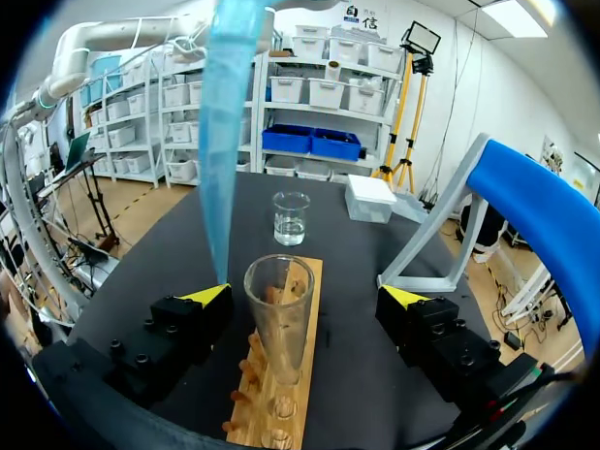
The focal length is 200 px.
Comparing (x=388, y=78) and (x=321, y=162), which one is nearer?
(x=388, y=78)

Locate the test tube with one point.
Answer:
(278, 310)

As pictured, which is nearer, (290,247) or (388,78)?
(290,247)

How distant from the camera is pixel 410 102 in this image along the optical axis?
65.58 inches

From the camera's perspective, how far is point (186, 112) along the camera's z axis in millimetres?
2011

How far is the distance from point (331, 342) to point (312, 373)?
50mm

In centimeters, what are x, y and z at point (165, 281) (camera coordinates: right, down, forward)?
(-22.1, 9.5, 27.4)

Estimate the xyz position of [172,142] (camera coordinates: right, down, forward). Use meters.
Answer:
(-1.509, -0.946, 1.912)

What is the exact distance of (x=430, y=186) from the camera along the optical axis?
2183mm

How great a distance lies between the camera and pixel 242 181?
60.2cm

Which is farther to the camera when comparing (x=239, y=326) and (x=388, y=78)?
(x=388, y=78)

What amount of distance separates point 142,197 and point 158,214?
1.938 feet

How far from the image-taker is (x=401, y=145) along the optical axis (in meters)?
1.96

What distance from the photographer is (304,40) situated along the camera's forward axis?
1.19m

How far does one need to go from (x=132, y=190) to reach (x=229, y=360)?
2.89 meters

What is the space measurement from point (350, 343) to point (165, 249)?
13.98 inches

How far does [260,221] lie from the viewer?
437mm

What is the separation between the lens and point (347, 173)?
7.119ft
